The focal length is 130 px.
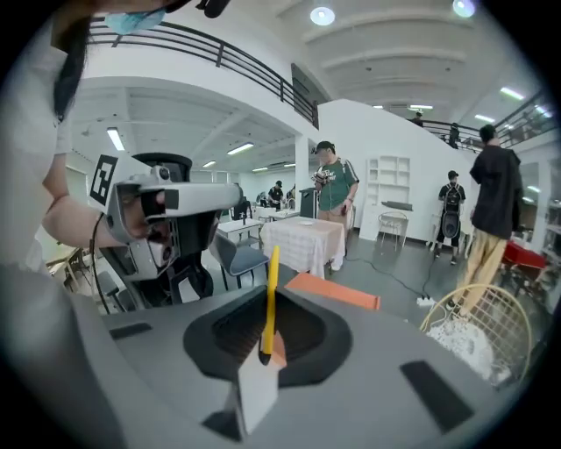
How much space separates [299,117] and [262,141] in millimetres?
1477

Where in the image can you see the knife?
[270,293]

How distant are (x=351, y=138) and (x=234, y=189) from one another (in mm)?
3850

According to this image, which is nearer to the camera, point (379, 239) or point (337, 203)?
point (337, 203)

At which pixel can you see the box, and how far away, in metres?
[332,291], 0.336 metres

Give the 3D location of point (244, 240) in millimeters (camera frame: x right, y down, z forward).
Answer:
(-567, 327, 2477)

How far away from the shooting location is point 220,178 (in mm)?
5092

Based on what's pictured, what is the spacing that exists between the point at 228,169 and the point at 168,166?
522.3cm

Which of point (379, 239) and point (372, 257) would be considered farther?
point (379, 239)

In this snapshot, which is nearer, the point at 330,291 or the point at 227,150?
the point at 330,291

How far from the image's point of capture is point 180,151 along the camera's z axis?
11.202 feet

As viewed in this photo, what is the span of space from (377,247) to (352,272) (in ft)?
4.102

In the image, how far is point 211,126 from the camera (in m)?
2.434

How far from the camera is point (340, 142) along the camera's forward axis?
113.19 inches

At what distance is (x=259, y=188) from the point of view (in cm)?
560.8

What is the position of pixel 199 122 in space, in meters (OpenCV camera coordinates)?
(-1.585, -2.139, 2.157)

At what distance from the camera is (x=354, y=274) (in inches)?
61.48

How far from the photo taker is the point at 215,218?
163 millimetres

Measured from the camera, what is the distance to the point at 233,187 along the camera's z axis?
140 mm
